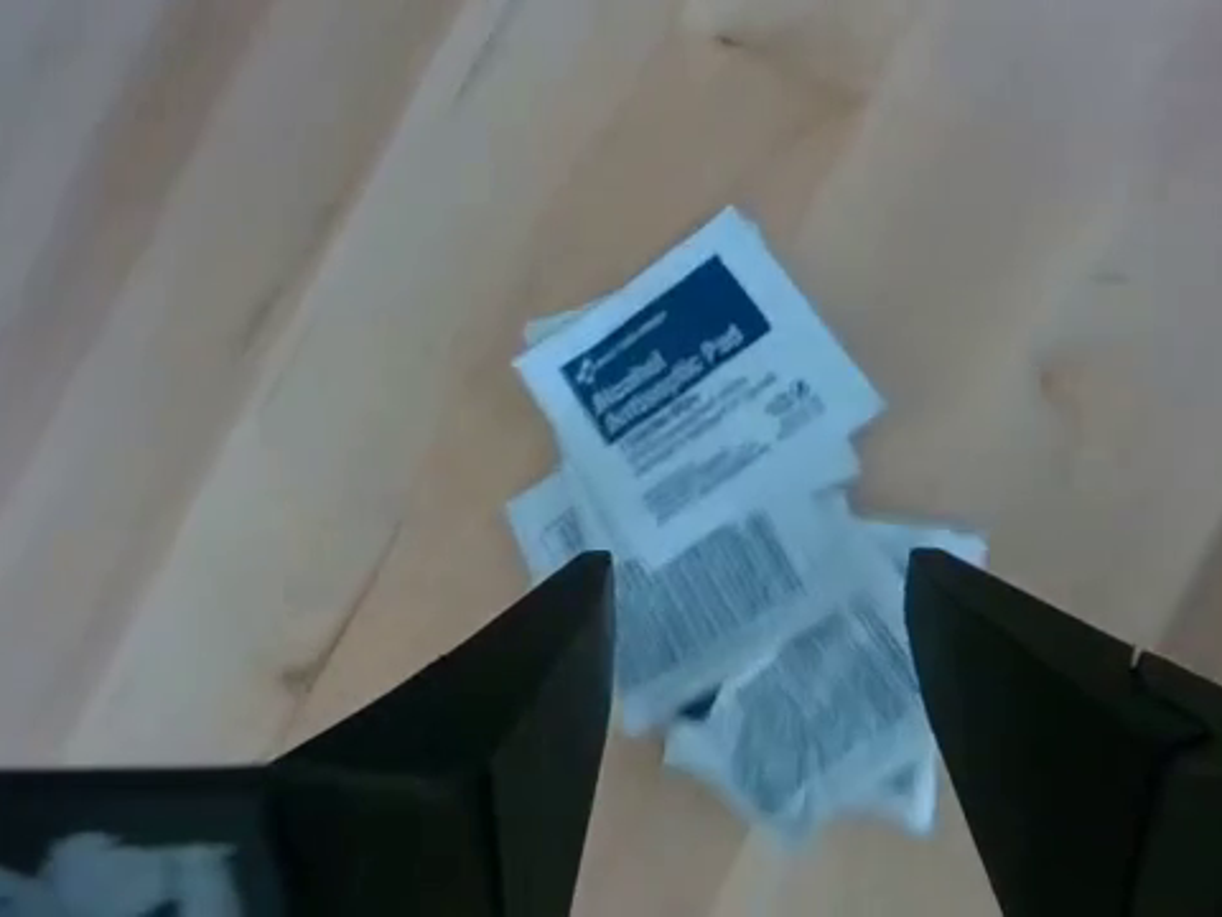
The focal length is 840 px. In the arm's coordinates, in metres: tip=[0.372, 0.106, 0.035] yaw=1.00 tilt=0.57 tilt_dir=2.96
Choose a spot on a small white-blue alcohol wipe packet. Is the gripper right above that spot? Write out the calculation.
Small white-blue alcohol wipe packet: pixel (701, 393)
Going straight down, the gripper lands at: (809, 597)
Gap right in the picture ≈ -0.019 m
Gap up in the picture ≈ 0.037 m
Picture right, in the arm's axes = (cos(yaw), sin(yaw)) = (cos(1.00), sin(1.00)) = (0.540, 0.841)
Picture up, in the arm's axes = (-sin(yaw), cos(yaw)) = (-0.841, 0.540)
Move = gap right × picture right + gap up × picture up = -0.019 × (0.540, 0.841) + 0.037 × (-0.841, 0.540) = (-0.041, 0.004) m
New position = tip + move = (0.372, 0.106) + (-0.041, 0.004) = (0.331, 0.110) m
Length of the move = √((-0.041)² + 0.004²) = 0.041 m
Lined up (within 0.02 m)? 0.041 ≥ 0.02, so no
